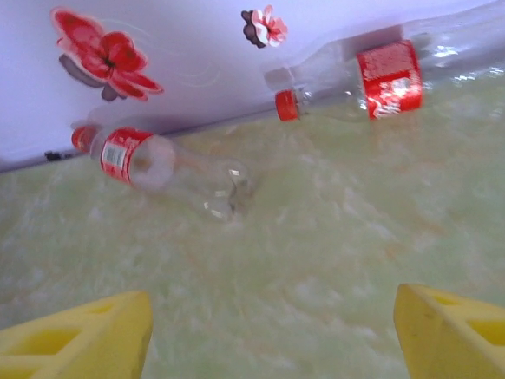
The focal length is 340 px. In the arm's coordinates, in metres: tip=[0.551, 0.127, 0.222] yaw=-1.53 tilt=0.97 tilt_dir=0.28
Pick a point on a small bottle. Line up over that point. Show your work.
Small bottle: pixel (160, 166)
Where the gripper would land: (359, 333)
Offset right in the picture ≈ -0.177 m
Offset up in the picture ≈ 0.161 m
Picture right, in the arm's axes = (cos(yaw), sin(yaw)) = (cos(-1.53), sin(-1.53)) = (0.041, -0.999)
Picture up, in the arm's axes = (-sin(yaw), cos(yaw)) = (0.999, 0.041)
Move = offset right * picture right + offset up * picture up = -0.177 * (0.041, -0.999) + 0.161 * (0.999, 0.041) = (0.154, 0.183) m
Target = tip + move = (0.551, 0.127) + (0.154, 0.183) = (0.705, 0.310) m
Length of the move = sqrt(0.154^2 + 0.183^2) = 0.239 m
Already lined up (within 0.02 m)? 0.239 >= 0.02, so no
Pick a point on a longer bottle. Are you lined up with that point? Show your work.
Longer bottle: pixel (394, 76)
Where the gripper would land: (359, 333)
Offset right in the picture ≈ 0.062 m
Offset up in the picture ≈ 0.185 m
Picture right, in the arm's axes = (cos(yaw), sin(yaw)) = (cos(-1.53), sin(-1.53)) = (0.041, -0.999)
Picture up, in the arm's axes = (-sin(yaw), cos(yaw)) = (0.999, 0.041)
Move = offset right * picture right + offset up * picture up = 0.062 * (0.041, -0.999) + 0.185 * (0.999, 0.041) = (0.187, -0.054) m
Target = tip + move = (0.551, 0.127) + (0.187, -0.054) = (0.738, 0.073) m
Length of the move = sqrt(0.187^2 + (-0.054)^2) = 0.195 m
Lined up (within 0.02 m)? 0.195 >= 0.02, so no
